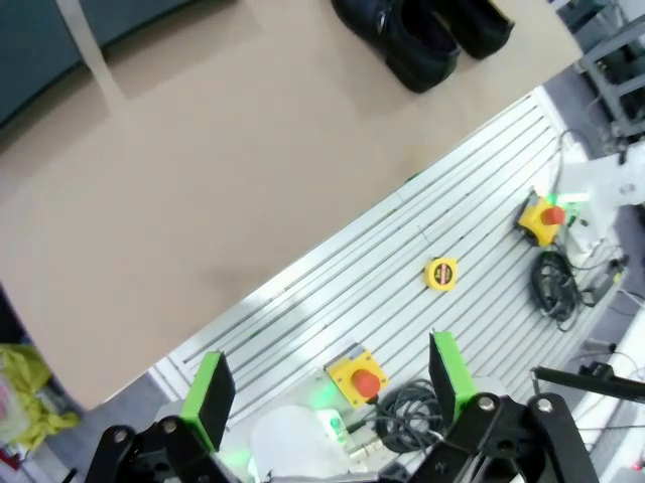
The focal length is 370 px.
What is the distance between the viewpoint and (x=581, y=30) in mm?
1923

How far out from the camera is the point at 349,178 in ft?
1.58

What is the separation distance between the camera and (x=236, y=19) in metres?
0.45

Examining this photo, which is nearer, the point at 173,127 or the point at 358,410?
the point at 173,127

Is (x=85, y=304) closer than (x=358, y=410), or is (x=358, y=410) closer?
(x=85, y=304)

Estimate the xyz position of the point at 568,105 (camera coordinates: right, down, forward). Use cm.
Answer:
(148.9, -86.9, 177.6)

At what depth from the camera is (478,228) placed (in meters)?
0.68

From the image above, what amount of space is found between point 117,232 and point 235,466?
0.43m

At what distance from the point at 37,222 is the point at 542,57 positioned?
930 mm

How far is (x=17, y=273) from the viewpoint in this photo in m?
0.37

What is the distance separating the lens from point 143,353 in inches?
16.04

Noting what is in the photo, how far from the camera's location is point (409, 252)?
64.7 centimetres

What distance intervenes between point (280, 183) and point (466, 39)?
40.4cm

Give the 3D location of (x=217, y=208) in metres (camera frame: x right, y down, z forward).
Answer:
(-0.133, -0.048, 0.439)

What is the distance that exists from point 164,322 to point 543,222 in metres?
0.69

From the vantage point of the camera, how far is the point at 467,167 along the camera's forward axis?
2.241ft

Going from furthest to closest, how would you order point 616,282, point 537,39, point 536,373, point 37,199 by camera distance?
point 616,282, point 537,39, point 536,373, point 37,199

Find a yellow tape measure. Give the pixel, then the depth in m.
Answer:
(440, 273), 0.642 m
